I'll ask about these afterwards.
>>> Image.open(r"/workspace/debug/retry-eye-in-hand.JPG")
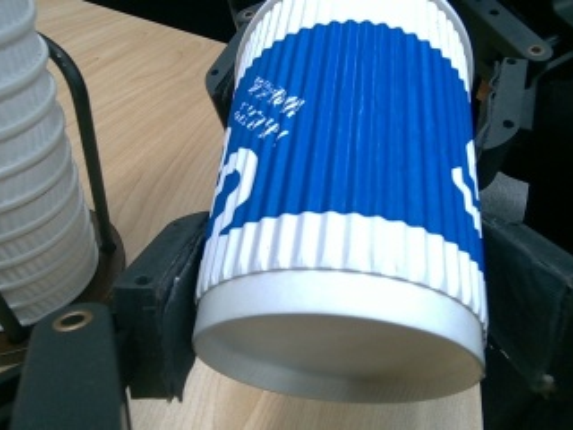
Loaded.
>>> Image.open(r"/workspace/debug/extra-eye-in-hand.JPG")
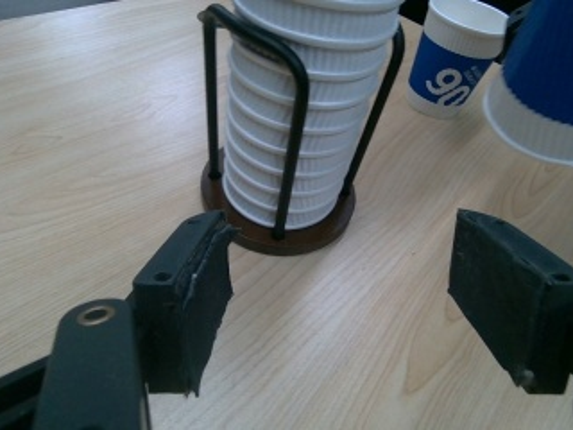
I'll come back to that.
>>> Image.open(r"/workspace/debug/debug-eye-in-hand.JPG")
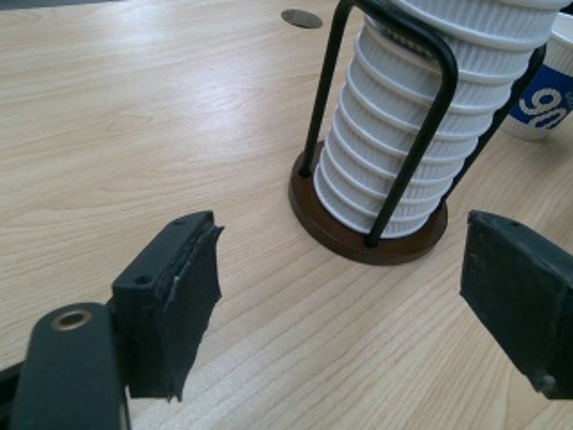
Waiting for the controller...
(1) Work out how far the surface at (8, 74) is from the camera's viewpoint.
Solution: 0.288 metres
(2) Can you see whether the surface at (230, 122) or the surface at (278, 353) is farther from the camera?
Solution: the surface at (230, 122)
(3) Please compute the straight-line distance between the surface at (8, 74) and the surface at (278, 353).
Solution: 0.280 metres
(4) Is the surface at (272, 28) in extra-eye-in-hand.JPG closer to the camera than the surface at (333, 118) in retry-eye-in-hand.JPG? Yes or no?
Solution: no
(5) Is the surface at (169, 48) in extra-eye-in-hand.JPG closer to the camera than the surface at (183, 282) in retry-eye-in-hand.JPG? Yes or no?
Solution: no
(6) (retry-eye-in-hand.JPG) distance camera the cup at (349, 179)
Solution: 0.064 metres
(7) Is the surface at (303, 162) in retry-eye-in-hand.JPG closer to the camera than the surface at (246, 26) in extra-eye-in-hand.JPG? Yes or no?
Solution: yes
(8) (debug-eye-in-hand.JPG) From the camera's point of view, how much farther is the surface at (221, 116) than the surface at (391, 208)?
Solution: 0.099 metres
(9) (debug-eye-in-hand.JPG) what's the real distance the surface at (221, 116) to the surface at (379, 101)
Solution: 0.155 metres
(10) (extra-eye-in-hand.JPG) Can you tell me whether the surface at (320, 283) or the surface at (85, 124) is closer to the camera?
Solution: the surface at (320, 283)
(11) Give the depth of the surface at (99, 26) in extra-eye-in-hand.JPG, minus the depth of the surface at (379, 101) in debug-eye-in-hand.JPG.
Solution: 0.226 metres
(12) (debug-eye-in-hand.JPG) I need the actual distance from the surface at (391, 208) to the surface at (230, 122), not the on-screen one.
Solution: 0.152 metres
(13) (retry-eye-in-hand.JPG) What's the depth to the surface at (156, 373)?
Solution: 0.071 metres
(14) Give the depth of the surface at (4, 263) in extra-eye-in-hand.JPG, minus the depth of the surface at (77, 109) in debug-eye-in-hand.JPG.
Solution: -0.059 metres
